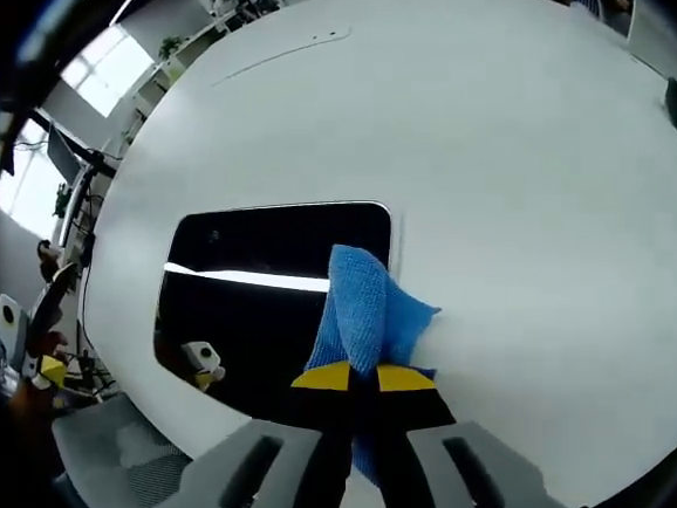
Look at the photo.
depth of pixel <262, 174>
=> 21.1 cm
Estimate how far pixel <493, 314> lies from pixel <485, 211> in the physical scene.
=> 6.6 cm
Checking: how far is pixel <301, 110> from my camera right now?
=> 22.9 cm
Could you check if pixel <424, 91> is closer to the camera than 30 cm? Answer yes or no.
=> yes
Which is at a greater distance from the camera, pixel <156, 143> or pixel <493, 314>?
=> pixel <156, 143>
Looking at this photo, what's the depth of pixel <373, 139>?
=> 18.4 cm
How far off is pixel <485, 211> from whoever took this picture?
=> 13.7 cm
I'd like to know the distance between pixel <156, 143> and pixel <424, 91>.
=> 52.8 cm
